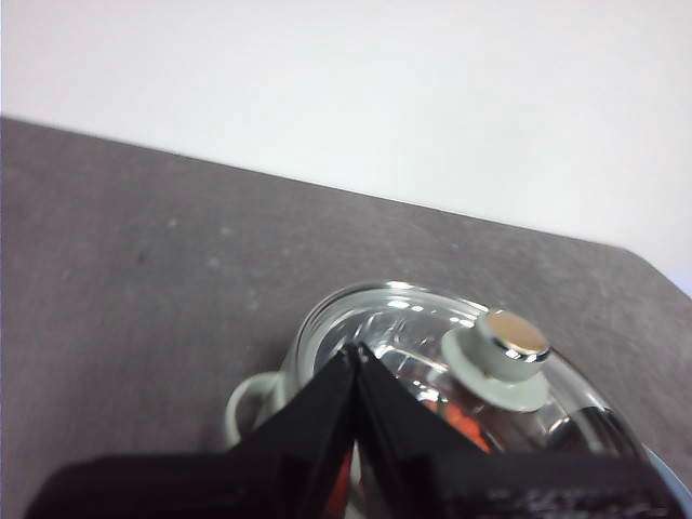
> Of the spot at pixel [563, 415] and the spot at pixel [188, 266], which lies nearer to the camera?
The spot at pixel [563, 415] is nearer.
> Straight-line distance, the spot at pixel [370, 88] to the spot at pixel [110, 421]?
Close to 591 mm.
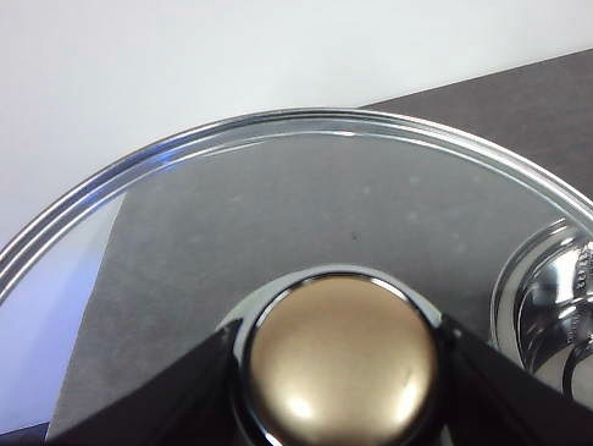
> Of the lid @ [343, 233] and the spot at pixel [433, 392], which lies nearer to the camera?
The spot at pixel [433, 392] is nearer.
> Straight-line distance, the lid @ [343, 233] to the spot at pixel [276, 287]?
Close to 538 mm.
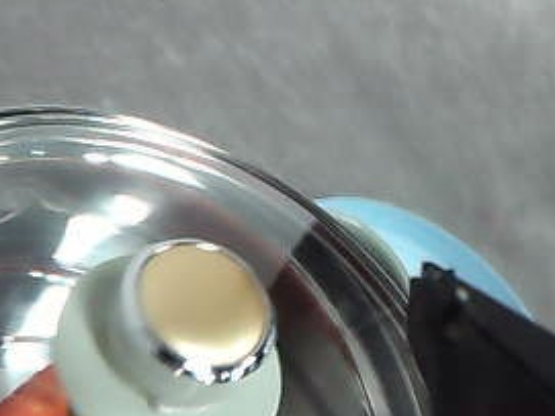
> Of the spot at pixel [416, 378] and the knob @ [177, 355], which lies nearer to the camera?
The knob @ [177, 355] is nearer.
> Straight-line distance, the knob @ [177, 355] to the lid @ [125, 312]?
Close to 18 mm.
